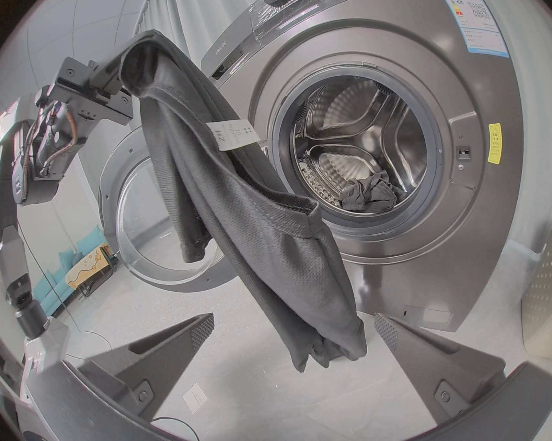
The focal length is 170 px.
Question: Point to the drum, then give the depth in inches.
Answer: <361, 144>, 19 inches

